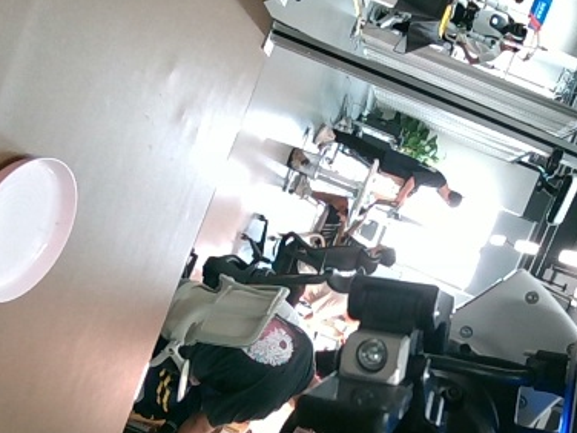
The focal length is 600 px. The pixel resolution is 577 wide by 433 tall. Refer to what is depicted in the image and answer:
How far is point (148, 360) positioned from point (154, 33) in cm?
84.3

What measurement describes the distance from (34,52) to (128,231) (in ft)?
1.476

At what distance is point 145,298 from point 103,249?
0.305 metres

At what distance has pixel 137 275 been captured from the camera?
121.7 cm

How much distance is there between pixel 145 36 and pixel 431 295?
0.796 metres

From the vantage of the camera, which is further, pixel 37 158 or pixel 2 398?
pixel 2 398

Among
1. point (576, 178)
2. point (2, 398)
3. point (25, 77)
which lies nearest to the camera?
point (25, 77)

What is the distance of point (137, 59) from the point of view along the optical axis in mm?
912

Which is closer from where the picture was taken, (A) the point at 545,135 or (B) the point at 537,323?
(B) the point at 537,323

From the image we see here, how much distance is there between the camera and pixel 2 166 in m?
0.716

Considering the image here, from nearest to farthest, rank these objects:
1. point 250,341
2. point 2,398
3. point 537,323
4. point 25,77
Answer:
point 537,323 < point 25,77 < point 2,398 < point 250,341

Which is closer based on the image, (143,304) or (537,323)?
(537,323)

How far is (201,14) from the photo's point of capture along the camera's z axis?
1.055m

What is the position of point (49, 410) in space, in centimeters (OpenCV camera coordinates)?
(-41.1, 33.9, 106.2)

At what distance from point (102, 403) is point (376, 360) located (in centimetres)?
123.4

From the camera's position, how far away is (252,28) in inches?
51.88

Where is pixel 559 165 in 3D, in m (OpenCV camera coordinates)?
(0.622, -0.120, 1.314)

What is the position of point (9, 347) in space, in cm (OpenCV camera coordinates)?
(-38.5, 18.5, 87.0)

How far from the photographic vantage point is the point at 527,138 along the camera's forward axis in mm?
1336

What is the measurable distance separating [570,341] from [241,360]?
2.361 m

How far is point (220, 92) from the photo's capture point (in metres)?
1.278

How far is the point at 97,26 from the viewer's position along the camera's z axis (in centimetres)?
79.0

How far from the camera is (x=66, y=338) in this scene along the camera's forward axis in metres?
1.024
